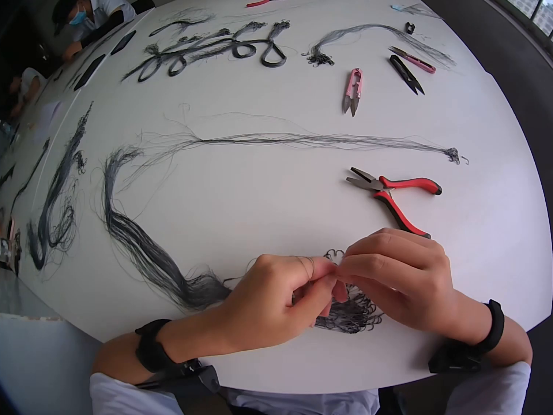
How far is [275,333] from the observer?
0.14 meters

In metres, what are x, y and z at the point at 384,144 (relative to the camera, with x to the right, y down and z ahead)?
(0.137, -0.082, 0.257)

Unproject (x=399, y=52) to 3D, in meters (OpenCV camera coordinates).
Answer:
(0.232, -0.308, 0.313)

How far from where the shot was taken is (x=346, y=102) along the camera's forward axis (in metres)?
0.28

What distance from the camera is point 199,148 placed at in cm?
28.3

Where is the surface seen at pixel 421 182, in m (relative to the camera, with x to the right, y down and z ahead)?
(0.170, -0.031, 0.225)

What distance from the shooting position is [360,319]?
0.20m

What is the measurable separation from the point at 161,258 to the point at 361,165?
0.867 feet

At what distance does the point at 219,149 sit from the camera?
10.94 inches

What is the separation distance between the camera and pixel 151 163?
0.28m

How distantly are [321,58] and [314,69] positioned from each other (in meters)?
0.04

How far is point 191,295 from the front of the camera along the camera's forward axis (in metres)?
0.22

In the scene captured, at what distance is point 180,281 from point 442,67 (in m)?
0.58

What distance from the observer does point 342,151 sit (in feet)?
0.85

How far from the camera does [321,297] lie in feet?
0.49

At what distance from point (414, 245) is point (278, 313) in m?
0.10

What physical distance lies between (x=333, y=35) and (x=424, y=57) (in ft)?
0.64
